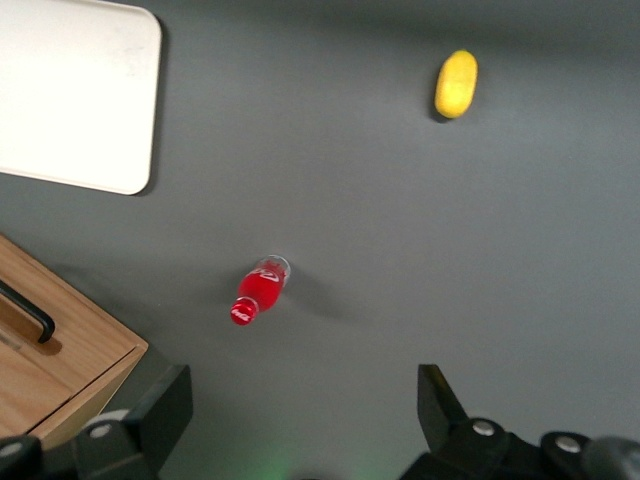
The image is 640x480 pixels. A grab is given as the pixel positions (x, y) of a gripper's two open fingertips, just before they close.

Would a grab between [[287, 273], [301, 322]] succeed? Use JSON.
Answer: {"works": false, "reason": "misses"}

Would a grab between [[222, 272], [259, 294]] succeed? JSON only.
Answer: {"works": false, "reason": "slips"}

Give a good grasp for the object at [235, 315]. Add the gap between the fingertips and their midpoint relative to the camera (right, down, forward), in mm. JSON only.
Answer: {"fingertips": [[230, 294], [265, 317]], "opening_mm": 49, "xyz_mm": [-91, 78, 458]}

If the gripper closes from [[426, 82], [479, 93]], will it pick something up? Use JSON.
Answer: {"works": true}

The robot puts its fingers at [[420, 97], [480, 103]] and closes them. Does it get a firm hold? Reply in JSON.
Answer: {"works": true}

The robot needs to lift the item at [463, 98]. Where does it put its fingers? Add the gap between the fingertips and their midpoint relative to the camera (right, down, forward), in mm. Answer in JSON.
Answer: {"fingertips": [[430, 80], [476, 90]], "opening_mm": 65, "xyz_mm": [178, -215, 530]}

